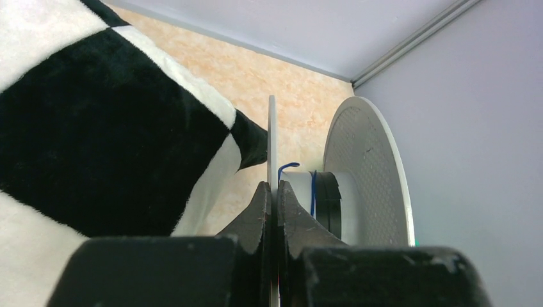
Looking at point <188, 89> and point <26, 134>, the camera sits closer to point <26, 134>.
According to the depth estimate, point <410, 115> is 787 millimetres from the camera.
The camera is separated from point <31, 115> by 186 millimetres.
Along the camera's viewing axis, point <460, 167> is 680 millimetres out.
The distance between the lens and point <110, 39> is 238 millimetres.
